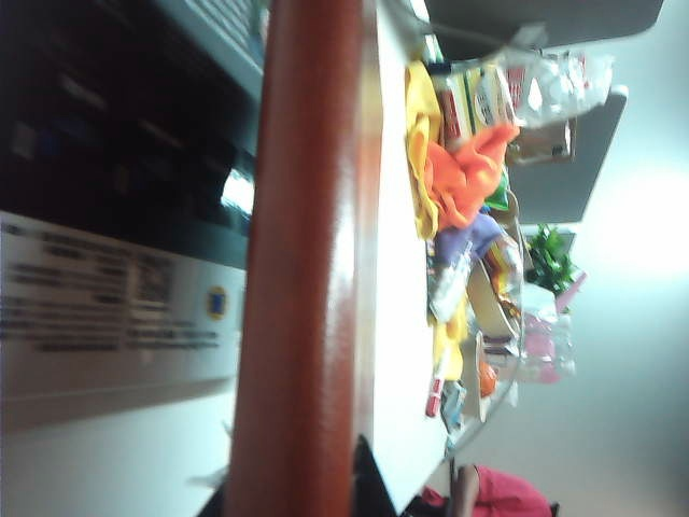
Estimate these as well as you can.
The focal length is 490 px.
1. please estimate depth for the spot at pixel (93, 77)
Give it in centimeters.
16.3 centimeters
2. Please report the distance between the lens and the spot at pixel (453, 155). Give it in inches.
29.4 inches
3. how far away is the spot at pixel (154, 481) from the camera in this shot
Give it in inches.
8.4 inches
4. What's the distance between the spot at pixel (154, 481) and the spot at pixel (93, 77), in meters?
0.166 meters
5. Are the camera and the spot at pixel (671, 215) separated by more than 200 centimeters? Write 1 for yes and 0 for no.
1
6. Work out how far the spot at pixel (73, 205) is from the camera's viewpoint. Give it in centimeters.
15.4 centimeters
